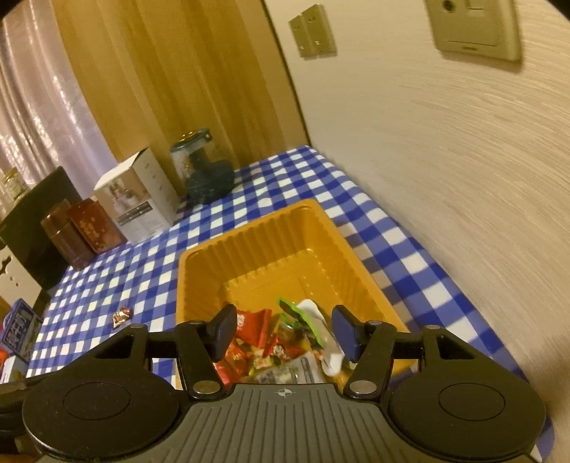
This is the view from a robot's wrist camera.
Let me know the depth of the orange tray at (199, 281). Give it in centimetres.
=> 36.0 cm
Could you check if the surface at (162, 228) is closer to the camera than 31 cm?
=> no
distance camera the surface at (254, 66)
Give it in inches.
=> 21.6 in
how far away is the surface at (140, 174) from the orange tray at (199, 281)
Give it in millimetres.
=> 327 mm
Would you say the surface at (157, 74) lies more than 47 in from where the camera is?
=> no
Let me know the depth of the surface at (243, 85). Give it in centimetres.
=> 57.5 cm
